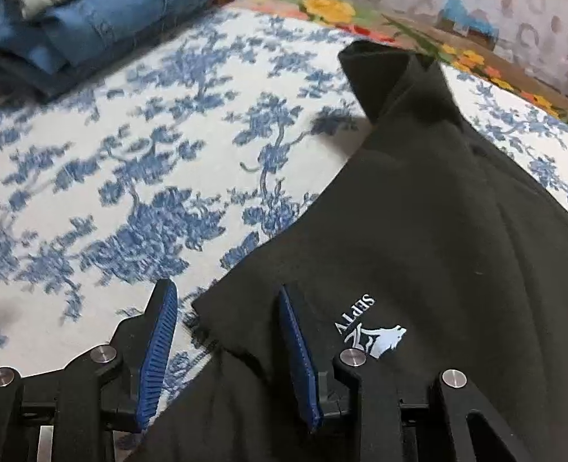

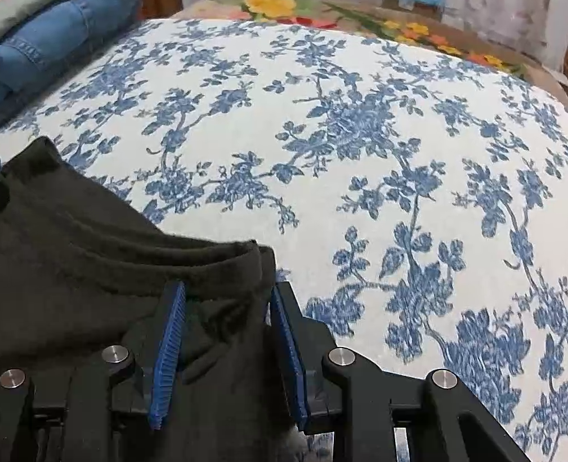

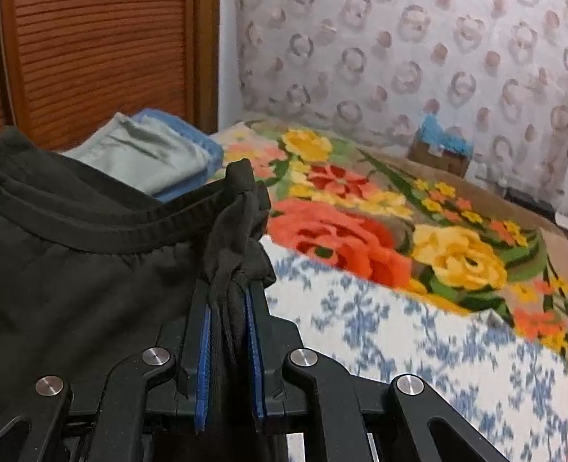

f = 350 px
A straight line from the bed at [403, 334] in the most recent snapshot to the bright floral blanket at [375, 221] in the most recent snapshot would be 0.675 m long.
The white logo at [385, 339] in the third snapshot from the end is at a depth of 0.119 m.
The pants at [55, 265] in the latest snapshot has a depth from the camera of 0.139 m.
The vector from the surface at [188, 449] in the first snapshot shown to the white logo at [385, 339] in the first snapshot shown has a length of 0.077 m.
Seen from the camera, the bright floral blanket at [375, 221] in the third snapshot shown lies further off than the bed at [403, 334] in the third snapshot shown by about 0.648 m.
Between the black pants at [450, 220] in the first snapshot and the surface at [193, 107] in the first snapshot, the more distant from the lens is the surface at [193, 107] in the first snapshot.
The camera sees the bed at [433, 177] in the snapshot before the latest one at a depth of 0.195 m.
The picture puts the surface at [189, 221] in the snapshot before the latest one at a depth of 0.176 m.
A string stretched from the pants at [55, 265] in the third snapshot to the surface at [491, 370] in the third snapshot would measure 0.377 m.
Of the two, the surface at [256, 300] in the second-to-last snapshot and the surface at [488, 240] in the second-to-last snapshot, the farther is the surface at [488, 240] in the second-to-last snapshot.
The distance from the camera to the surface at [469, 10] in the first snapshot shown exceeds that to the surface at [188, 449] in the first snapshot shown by 1.292 m.
